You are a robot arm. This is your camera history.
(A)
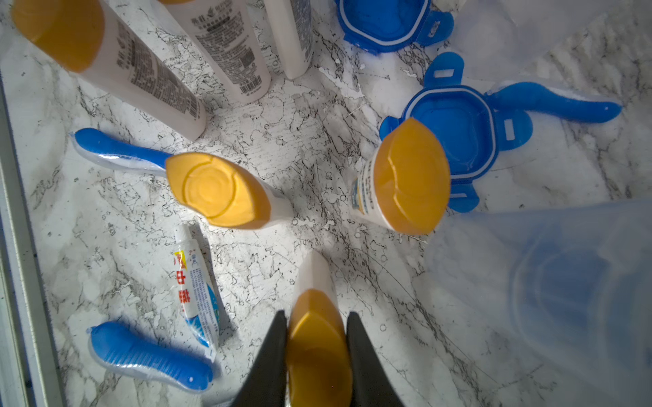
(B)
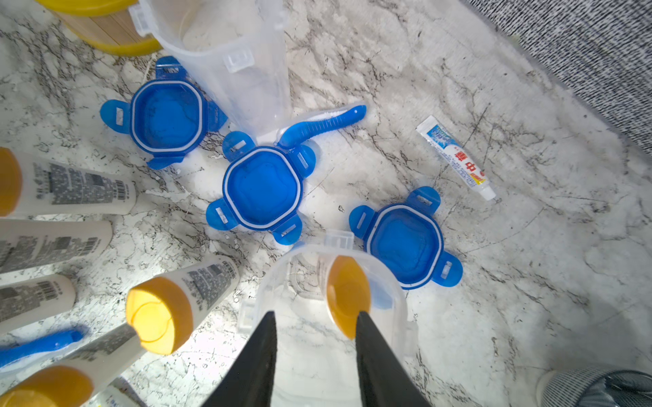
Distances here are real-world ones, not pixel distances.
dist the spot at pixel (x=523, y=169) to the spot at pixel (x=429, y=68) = 16.2 cm.
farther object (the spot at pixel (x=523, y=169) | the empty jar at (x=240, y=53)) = The spot at pixel (x=523, y=169).
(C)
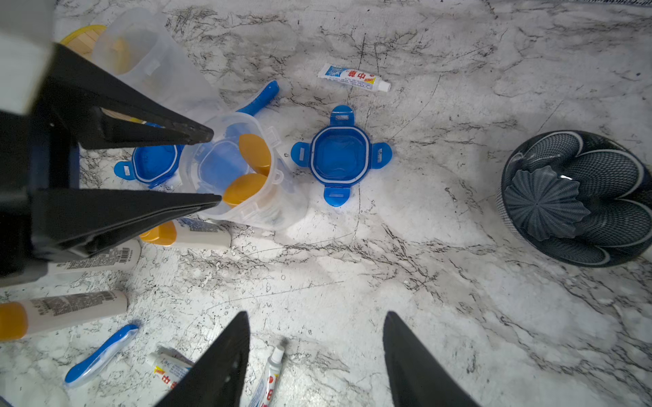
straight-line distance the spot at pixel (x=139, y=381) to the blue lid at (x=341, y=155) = 37.7 cm.
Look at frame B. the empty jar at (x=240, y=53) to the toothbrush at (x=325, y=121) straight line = 13.8 cm.
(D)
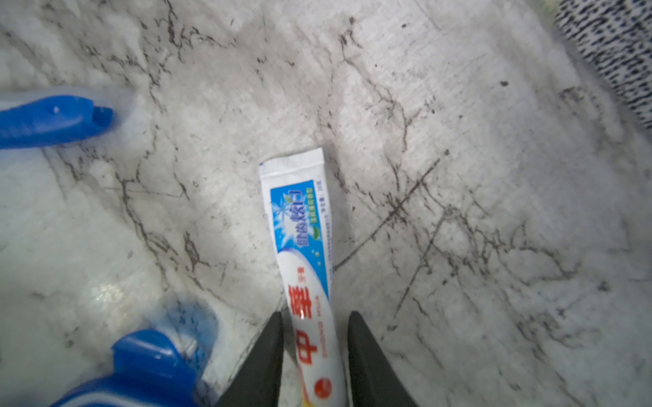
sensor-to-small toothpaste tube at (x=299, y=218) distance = 8.9 cm.
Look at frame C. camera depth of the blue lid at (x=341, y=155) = 31.3 cm.
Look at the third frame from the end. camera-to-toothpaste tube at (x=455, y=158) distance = 26.1 cm.
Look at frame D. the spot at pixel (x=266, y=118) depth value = 10.4 cm.
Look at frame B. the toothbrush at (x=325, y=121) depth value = 25.3 cm.
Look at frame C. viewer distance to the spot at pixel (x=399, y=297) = 26.2 cm.
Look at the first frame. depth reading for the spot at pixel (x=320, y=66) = 21.7 cm.
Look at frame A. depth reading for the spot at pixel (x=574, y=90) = 21.1 cm.
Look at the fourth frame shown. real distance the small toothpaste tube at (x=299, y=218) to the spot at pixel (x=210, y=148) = 5.2 cm.
